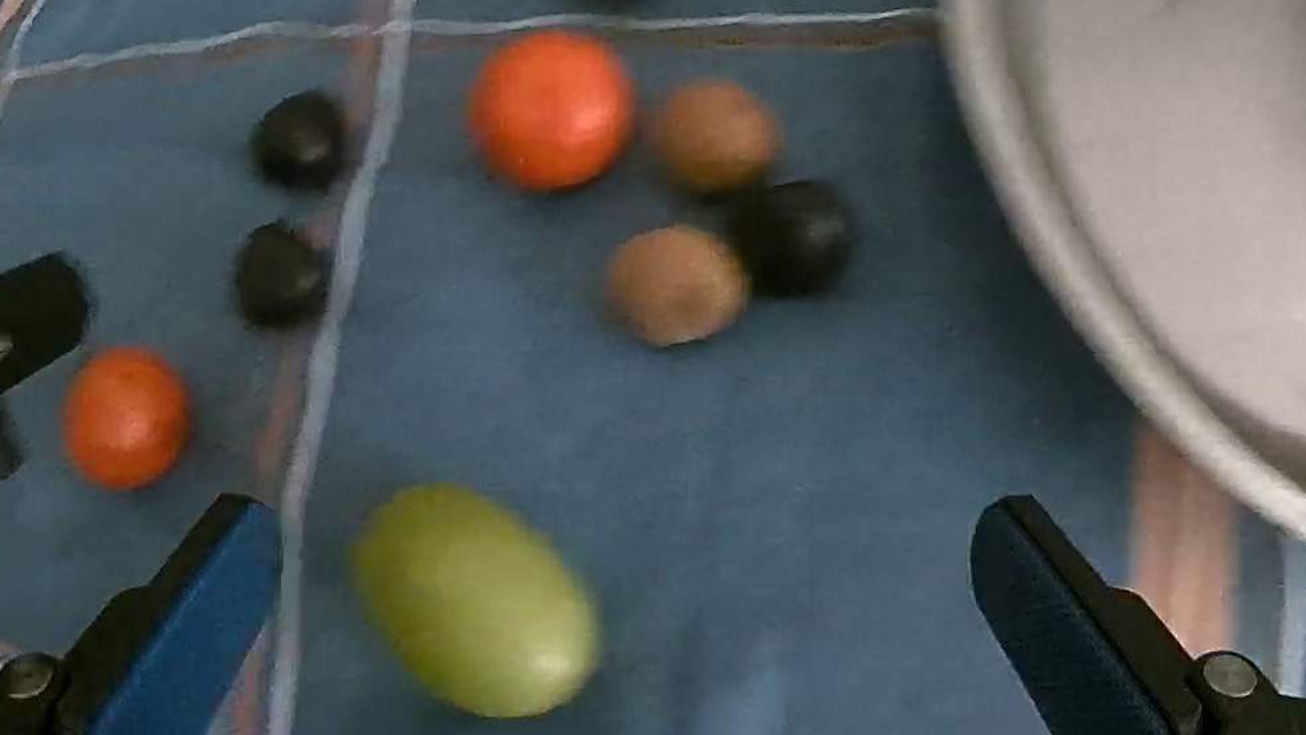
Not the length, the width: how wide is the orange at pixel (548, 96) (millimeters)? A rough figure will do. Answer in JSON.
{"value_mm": 37}
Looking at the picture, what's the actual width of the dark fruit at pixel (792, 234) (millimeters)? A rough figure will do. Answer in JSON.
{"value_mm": 24}
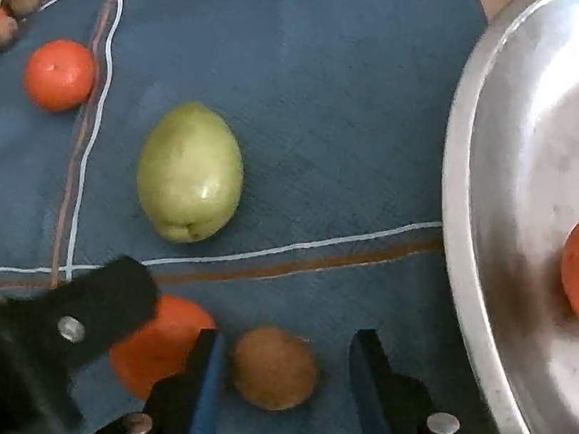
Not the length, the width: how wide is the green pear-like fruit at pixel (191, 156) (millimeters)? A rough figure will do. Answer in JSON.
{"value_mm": 36}
